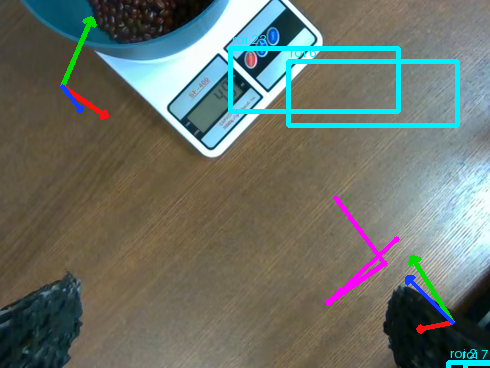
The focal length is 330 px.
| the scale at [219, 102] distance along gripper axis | 22.7 cm |
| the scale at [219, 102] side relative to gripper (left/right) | left |
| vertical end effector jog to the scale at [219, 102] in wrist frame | up 0.8 cm |
